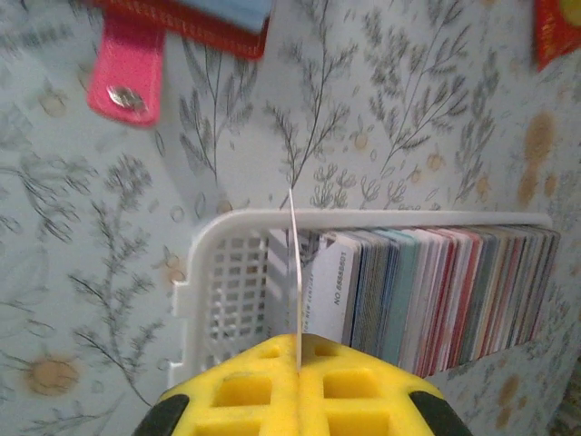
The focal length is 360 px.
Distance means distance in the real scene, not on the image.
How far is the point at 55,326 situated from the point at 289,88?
152 millimetres

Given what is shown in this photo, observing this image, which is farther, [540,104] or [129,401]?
[540,104]

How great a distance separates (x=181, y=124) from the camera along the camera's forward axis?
6.13 inches

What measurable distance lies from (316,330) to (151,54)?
143 mm

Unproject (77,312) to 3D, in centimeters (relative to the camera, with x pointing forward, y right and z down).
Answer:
(15.4, -9.5, 4.2)

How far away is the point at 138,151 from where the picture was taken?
5.91 inches

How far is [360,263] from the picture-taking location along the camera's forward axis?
152 mm

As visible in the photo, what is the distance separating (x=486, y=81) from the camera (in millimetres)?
247

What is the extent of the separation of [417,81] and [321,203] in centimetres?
9.7

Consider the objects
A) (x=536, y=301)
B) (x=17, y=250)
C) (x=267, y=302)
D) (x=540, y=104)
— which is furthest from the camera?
(x=540, y=104)

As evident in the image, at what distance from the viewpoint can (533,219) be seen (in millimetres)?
320

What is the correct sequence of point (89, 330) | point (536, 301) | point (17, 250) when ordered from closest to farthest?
point (17, 250) < point (89, 330) < point (536, 301)

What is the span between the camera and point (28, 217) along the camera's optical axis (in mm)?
137

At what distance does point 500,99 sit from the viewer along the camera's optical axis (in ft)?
0.85

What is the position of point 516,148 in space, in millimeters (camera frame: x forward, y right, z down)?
(286, 182, -56)

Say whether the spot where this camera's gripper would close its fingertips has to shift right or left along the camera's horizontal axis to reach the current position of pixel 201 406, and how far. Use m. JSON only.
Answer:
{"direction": "left", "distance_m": 0.017}

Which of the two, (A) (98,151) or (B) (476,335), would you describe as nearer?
(A) (98,151)

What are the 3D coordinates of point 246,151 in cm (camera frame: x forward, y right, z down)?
(17.4, -2.3, -3.2)

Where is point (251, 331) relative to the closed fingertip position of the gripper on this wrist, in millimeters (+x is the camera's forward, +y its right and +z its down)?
(107, -24, 28)

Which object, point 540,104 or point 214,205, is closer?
point 214,205

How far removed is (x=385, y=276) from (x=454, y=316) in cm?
6.8

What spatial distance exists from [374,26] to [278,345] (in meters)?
0.18

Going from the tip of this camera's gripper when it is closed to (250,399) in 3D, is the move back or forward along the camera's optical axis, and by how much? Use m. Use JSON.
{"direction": "back", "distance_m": 0.020}

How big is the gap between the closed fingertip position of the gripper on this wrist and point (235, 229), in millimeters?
93

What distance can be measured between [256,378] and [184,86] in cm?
12.7

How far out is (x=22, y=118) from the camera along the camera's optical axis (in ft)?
0.42

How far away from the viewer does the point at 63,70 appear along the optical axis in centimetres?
13.0
